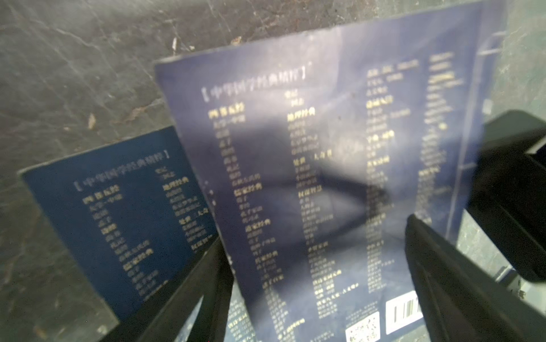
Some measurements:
Which has the larger distance to the camera, the spot at pixel (388, 317) or the spot at pixel (230, 114)?
The spot at pixel (388, 317)
Which has the larger distance to the camera, the spot at pixel (471, 143) or the spot at pixel (316, 75)?
The spot at pixel (471, 143)
The spot at pixel (230, 114) is how far from the spot at pixel (471, 143)?
Approximately 11.2 cm
How far off is the spot at pixel (266, 252) from whoever took this picture?
Approximately 8.8 cm
